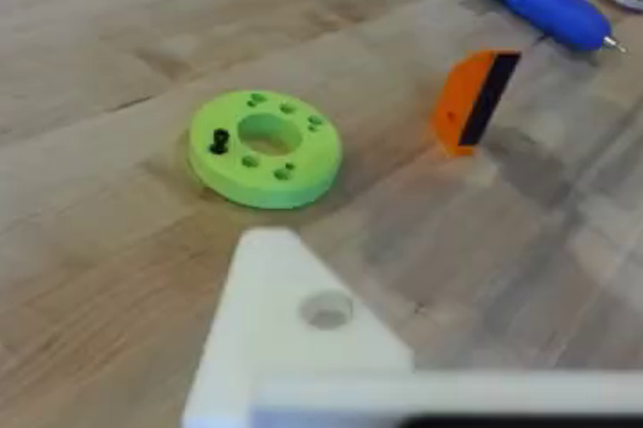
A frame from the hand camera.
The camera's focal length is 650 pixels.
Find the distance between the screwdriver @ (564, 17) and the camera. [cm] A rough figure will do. ~64 cm
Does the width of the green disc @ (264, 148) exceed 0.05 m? yes
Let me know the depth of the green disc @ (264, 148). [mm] ~398 mm
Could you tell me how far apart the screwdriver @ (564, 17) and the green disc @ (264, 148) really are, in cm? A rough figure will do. ~36 cm
